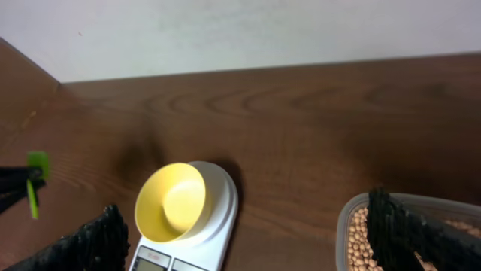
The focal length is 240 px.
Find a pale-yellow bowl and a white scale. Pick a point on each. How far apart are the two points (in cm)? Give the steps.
Pale-yellow bowl: at (173, 204), depth ≈ 39.9 cm
White scale: at (194, 253), depth ≈ 36.5 cm
Offset across the image ≈ 7.6 cm
Depth offset = 39.9 − 36.5 = 3.4 cm
Total distance = √(offset across the image² + depth offset²) = √(7.6² + 3.4²) = 8.3 cm
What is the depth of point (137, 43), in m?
0.610
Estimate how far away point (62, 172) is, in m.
0.619
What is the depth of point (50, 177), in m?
0.626
